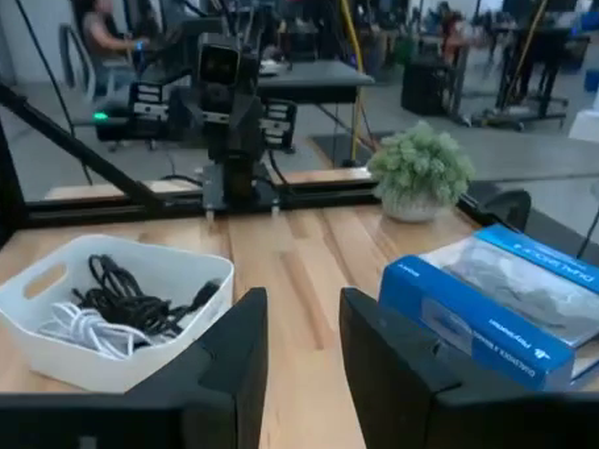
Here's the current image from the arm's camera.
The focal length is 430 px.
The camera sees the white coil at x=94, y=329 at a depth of 37.2 centimetres.
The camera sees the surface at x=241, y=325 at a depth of 8.0 centimetres.
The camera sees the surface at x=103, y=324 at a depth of 37.5 centimetres.
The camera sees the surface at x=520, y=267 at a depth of 44.6 centimetres.
